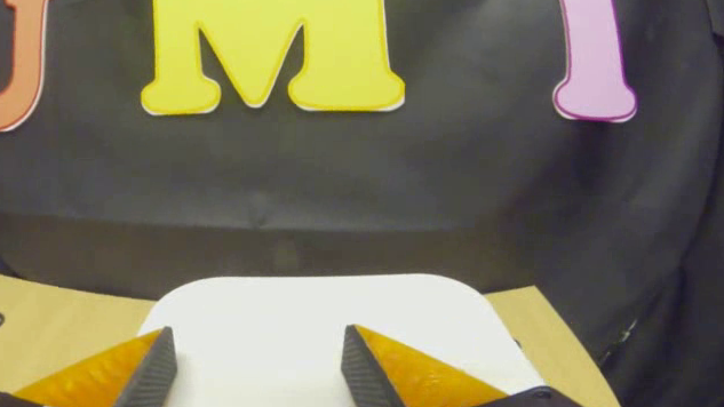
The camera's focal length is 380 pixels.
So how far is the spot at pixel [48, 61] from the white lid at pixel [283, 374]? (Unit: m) 0.557 m
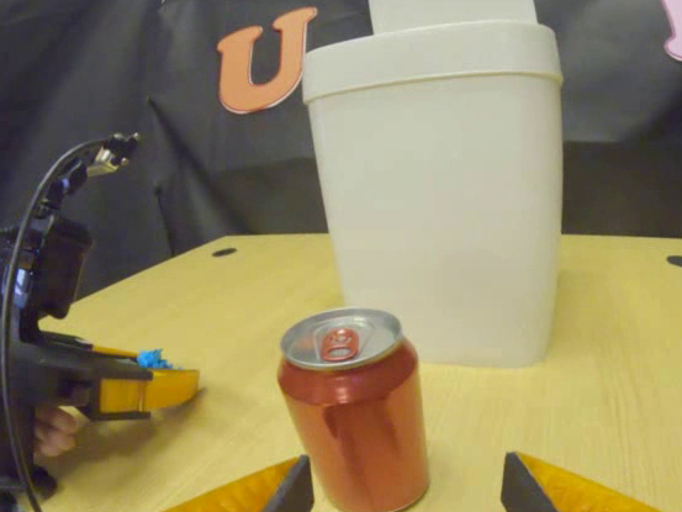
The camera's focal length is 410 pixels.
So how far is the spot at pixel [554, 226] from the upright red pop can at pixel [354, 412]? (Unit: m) 0.208 m
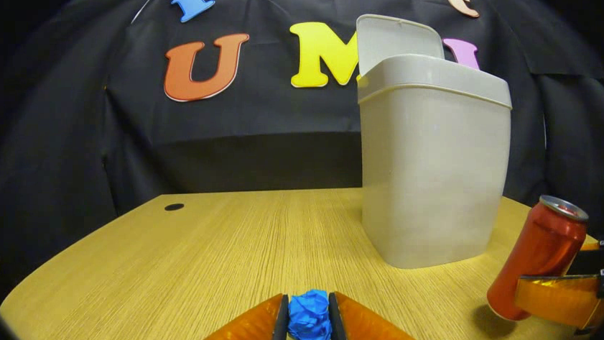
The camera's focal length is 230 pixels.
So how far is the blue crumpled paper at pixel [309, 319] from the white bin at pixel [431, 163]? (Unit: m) 0.204 m
